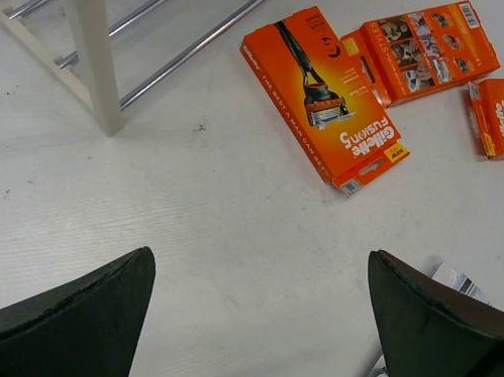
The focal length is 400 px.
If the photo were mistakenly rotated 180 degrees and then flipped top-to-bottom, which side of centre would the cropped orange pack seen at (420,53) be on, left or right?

left

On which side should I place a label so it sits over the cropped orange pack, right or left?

right

